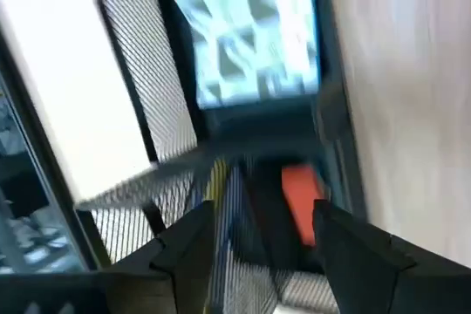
Along the approach direction, how far must the gripper still advance to reach the yellow pencil? In millimetres, please. Digits only.
Answer: 41
How far the fingers are from the red eraser? In millimetres, please. Digits only.
Answer: 67
Sideways move to line up with the yellow pencil, please. In millimetres, please. Digits only. Use signs: + is right.
Answer: -21
